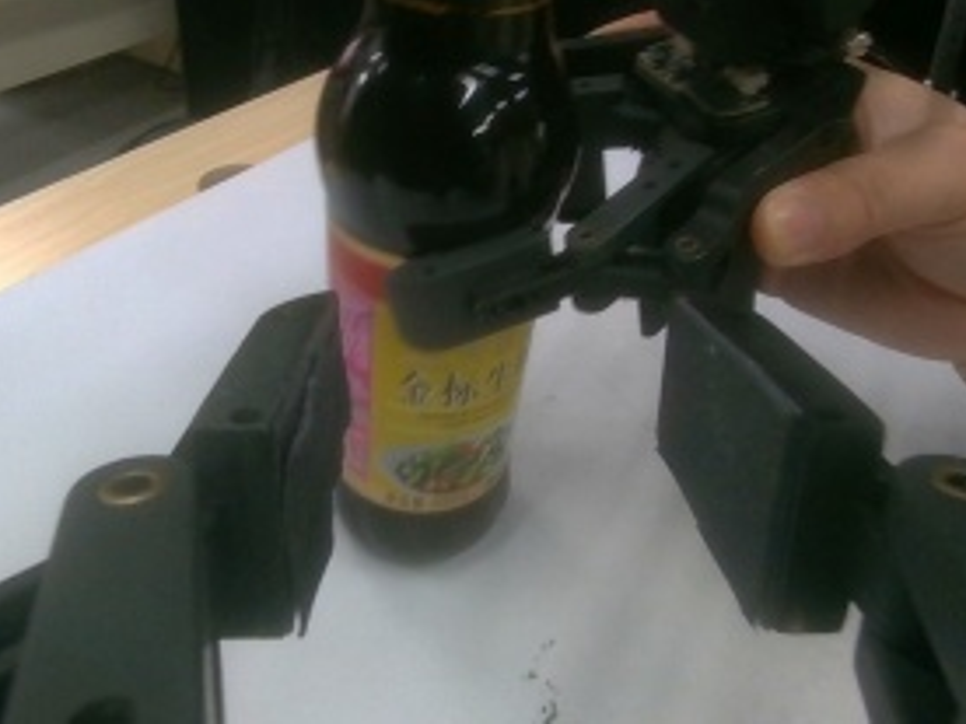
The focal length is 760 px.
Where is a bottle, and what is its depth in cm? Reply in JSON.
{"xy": [449, 138], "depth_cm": 16.6}
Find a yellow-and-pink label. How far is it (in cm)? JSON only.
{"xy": [432, 400], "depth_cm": 20.8}
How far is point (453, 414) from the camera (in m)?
0.21
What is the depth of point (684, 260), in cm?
16.3
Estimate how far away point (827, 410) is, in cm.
7.1
